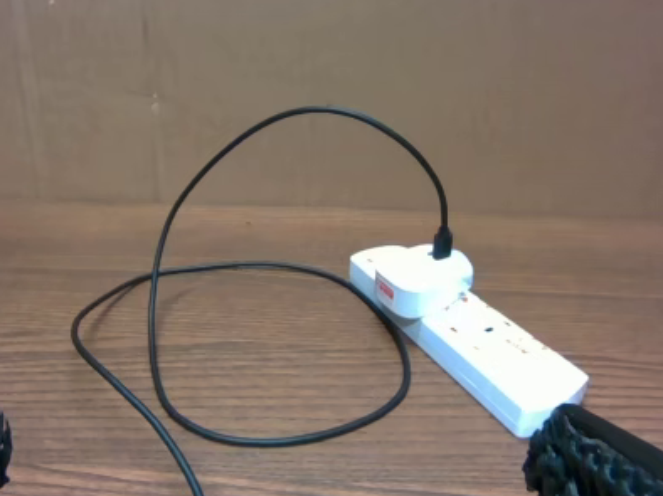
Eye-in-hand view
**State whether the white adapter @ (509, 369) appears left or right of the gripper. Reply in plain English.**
Confirmed: right.

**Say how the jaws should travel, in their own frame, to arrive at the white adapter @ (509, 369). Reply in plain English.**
It's 144 mm right, 154 mm down and 208 mm forward in the gripper's frame.

